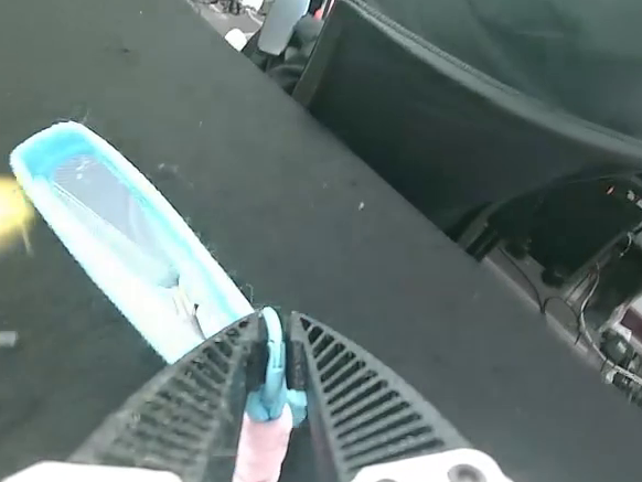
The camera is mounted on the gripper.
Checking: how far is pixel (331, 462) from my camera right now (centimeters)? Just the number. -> 8.8
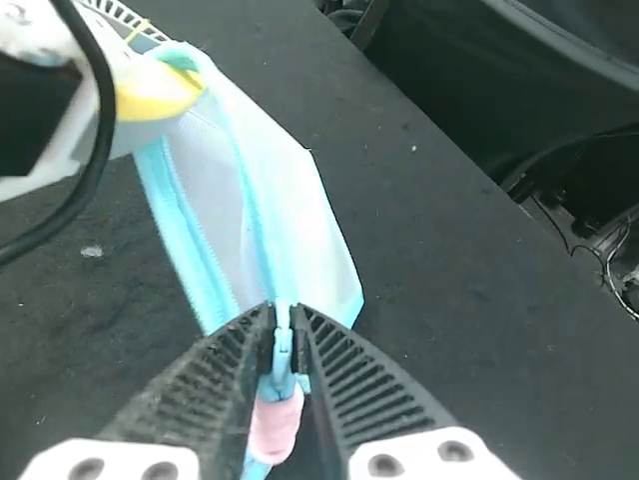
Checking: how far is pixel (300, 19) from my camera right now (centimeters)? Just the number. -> 51.5
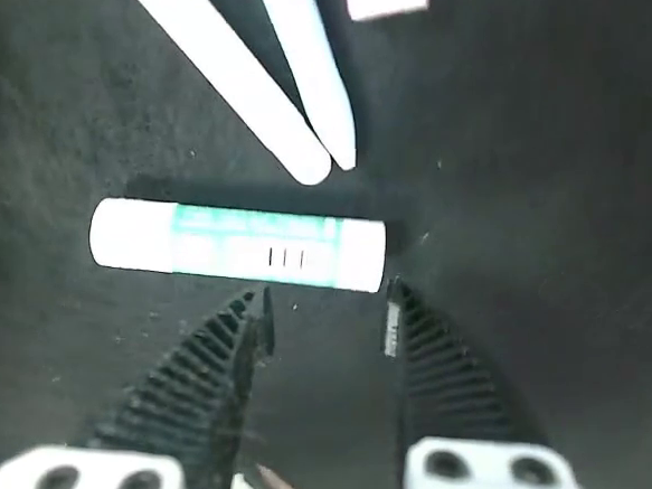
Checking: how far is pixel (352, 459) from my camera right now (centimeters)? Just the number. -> 20.9
